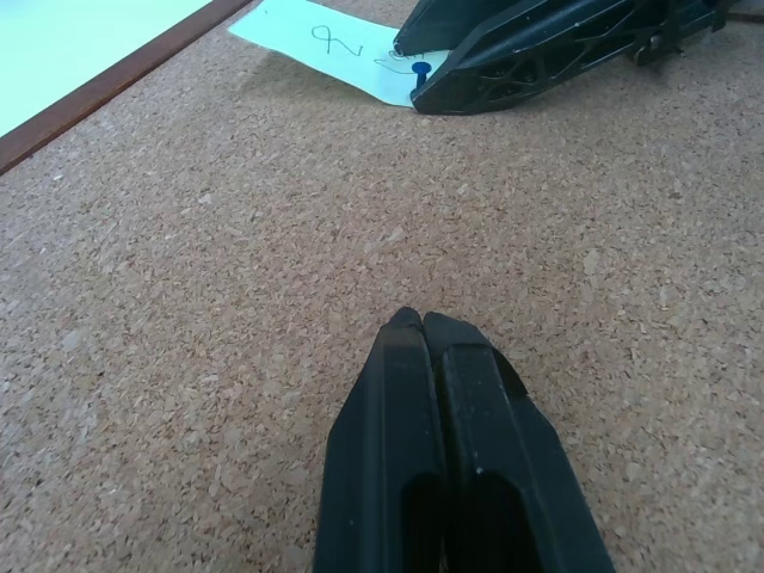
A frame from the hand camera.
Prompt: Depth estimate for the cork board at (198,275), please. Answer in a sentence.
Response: I'd say 123 mm.

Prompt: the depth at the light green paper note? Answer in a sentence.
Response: The depth is 178 mm.

